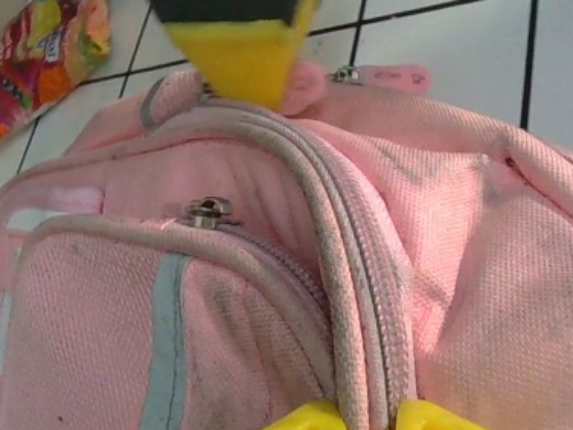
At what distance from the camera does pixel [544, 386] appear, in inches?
3.7

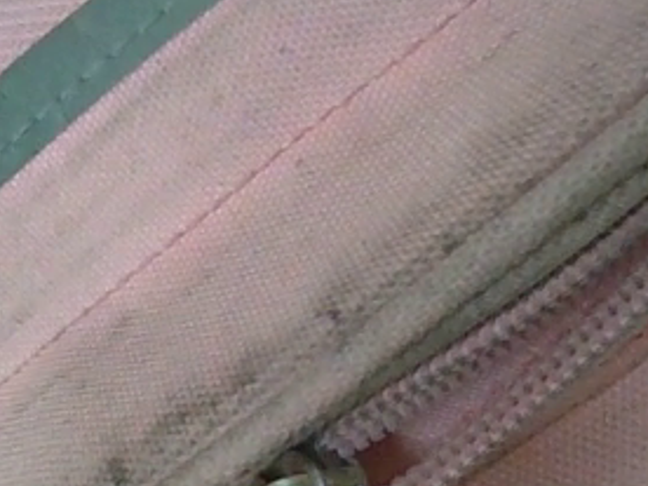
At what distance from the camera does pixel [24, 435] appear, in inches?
4.3

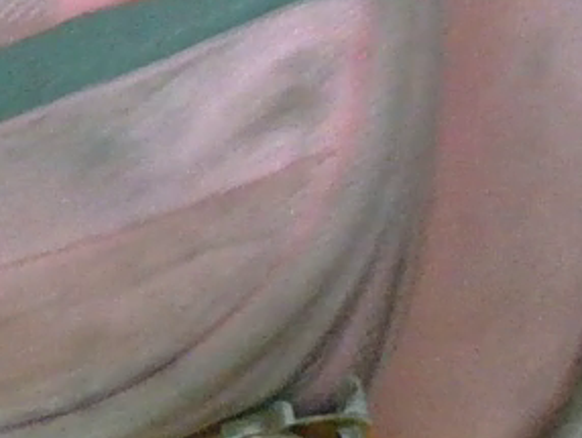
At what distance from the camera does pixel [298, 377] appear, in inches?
3.5

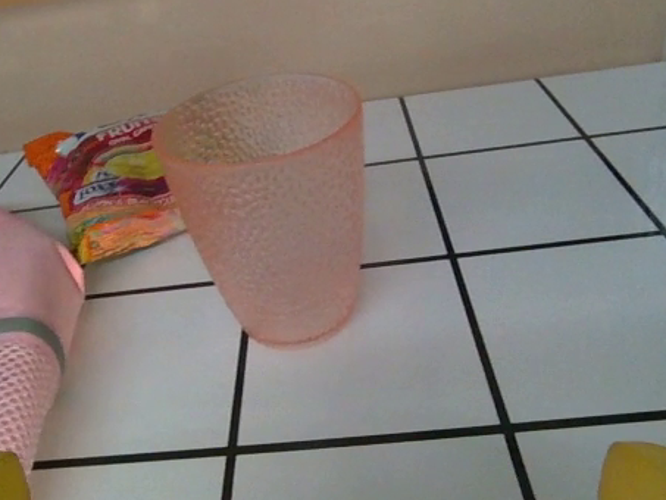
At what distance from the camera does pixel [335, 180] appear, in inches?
7.8

